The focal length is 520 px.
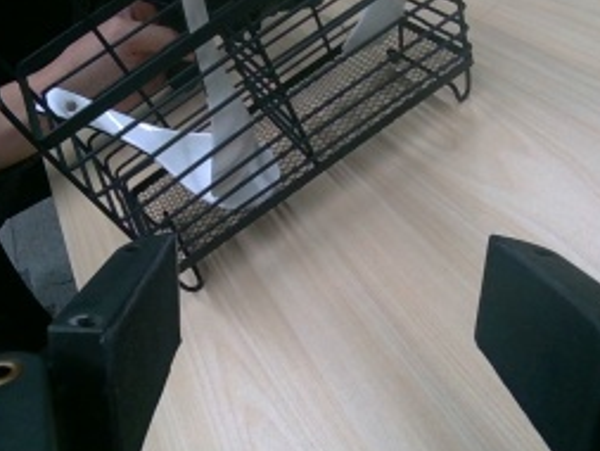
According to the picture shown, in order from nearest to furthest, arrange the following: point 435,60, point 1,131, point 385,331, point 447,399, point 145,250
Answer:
point 145,250 → point 447,399 → point 385,331 → point 435,60 → point 1,131

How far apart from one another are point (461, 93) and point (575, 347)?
10.29 inches

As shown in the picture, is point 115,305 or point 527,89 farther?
point 527,89

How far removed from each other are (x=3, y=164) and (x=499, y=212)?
0.345 metres

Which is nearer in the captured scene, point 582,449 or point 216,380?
point 582,449

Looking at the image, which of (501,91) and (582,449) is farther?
(501,91)

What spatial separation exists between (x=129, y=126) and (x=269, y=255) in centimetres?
10.3

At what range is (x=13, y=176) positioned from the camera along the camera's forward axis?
0.396 metres

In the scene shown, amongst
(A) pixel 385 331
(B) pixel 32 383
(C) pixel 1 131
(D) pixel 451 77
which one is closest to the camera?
(B) pixel 32 383

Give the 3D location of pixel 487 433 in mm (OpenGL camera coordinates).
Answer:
(72, -80, -201)

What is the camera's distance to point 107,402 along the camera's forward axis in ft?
0.222

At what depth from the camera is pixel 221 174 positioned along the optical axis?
9.80 inches

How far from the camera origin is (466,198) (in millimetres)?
268

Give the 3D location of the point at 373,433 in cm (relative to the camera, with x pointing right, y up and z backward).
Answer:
(3.1, -8.7, -21.6)

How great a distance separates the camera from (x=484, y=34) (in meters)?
0.335

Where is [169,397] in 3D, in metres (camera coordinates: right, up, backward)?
(-0.067, -0.089, -0.262)

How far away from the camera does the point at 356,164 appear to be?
0.309m

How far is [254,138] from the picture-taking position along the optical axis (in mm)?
249

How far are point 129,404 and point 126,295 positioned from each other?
1.6 cm

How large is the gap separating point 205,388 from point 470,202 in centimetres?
16.4

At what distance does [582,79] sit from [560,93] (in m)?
0.014

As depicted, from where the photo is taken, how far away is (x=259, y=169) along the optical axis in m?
0.257

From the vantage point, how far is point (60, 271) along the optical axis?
1.384m
